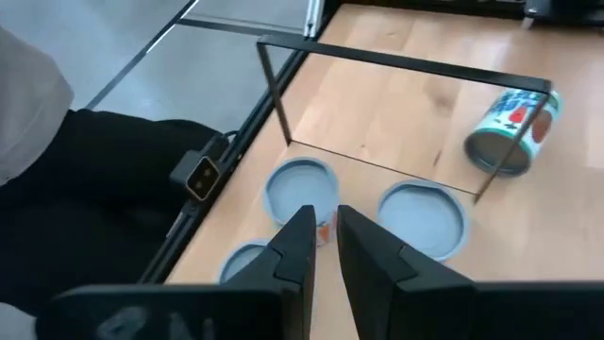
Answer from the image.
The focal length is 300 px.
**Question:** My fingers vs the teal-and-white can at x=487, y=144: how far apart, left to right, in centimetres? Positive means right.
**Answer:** +18.6

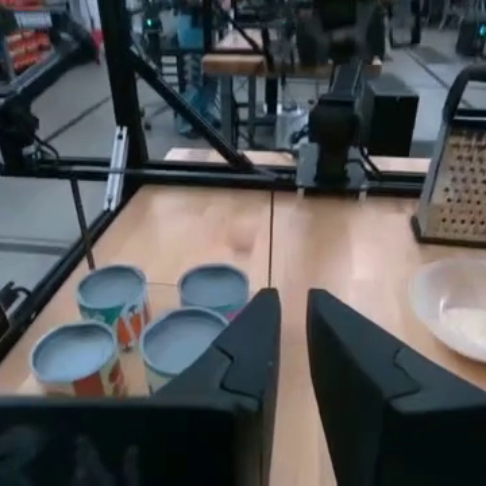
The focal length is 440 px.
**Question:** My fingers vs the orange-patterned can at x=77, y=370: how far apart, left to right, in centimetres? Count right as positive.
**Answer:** -13.7

